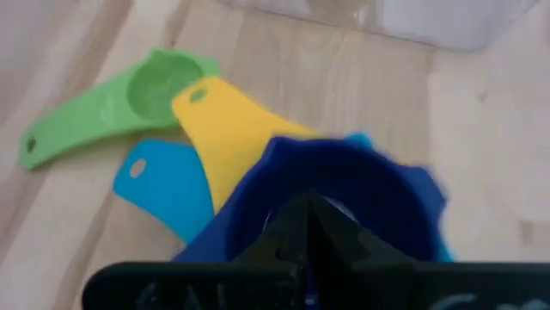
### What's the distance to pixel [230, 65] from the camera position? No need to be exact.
0.20 m

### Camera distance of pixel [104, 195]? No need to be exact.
0.16 m

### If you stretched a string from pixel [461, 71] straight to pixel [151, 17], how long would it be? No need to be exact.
0.23 m

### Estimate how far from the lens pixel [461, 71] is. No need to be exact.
0.20 m

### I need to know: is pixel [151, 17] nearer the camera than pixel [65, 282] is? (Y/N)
N

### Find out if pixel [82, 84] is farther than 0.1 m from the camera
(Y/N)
Y

